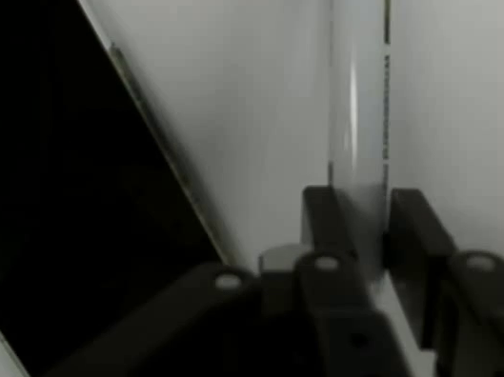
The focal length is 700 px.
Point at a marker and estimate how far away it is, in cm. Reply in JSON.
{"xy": [363, 113], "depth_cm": 17.3}
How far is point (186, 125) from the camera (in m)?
0.208
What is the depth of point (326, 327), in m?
0.101
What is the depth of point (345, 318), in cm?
10.3
